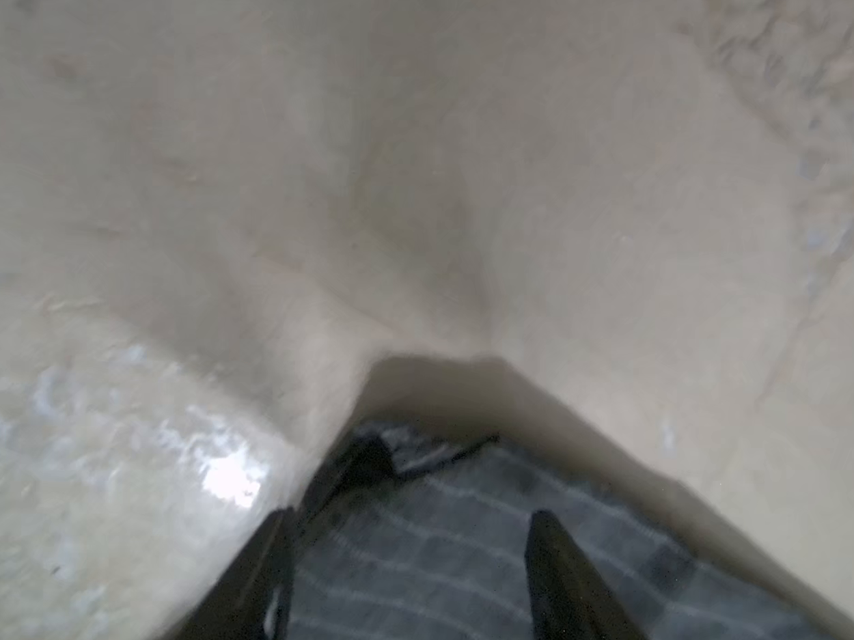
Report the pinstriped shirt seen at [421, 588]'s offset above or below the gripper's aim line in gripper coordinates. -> down by 3.3 cm
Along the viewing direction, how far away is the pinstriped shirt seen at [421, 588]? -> approx. 11.9 cm
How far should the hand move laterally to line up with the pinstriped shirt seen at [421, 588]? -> right by 0.3 cm
